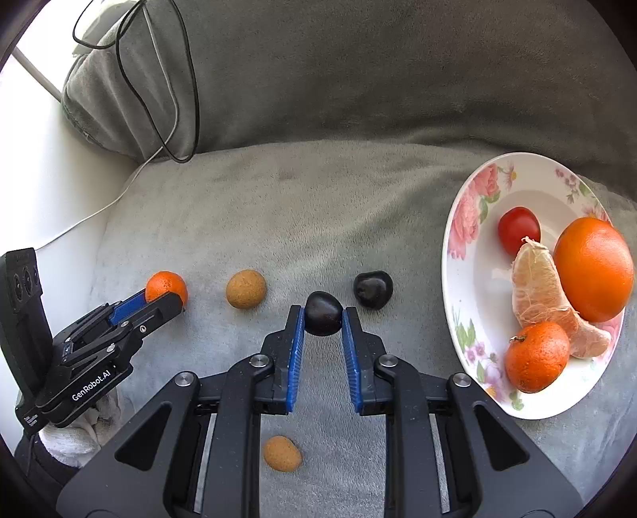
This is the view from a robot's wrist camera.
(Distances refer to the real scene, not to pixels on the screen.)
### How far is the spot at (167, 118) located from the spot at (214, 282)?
Approximately 8.0 inches.

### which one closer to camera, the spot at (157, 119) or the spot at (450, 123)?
The spot at (450, 123).

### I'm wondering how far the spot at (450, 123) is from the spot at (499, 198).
Approximately 3.4 inches.

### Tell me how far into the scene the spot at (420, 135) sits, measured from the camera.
Approximately 7.6 inches.

